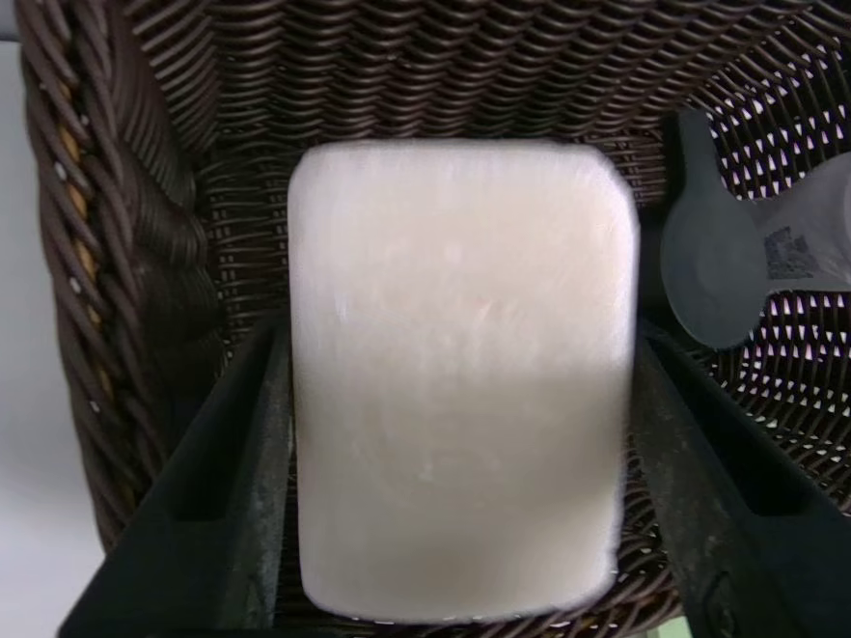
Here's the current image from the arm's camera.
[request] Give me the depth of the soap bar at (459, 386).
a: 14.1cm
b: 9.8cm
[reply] a
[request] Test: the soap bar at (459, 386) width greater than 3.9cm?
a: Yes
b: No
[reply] a
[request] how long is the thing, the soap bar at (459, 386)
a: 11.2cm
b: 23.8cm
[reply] a
